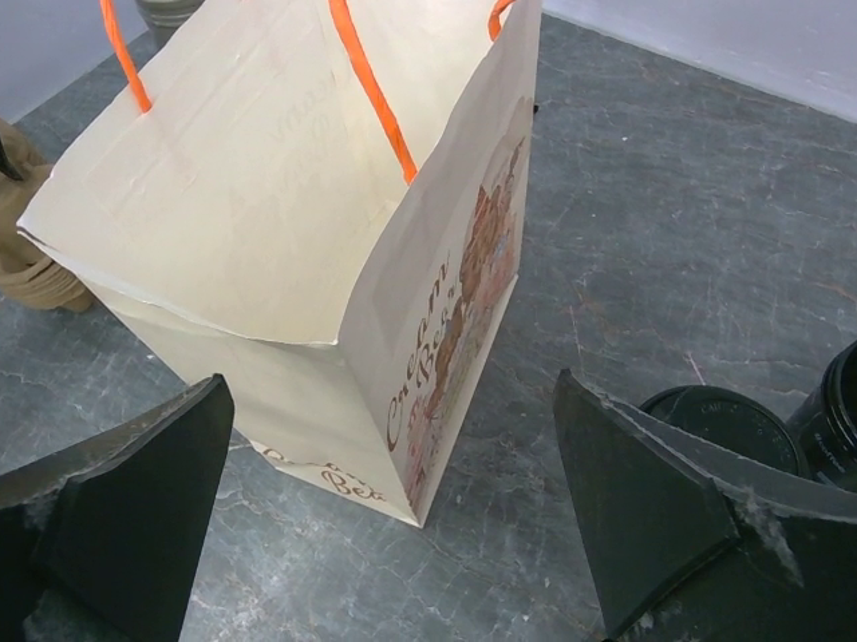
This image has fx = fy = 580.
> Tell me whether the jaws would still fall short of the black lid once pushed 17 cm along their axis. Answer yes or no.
No
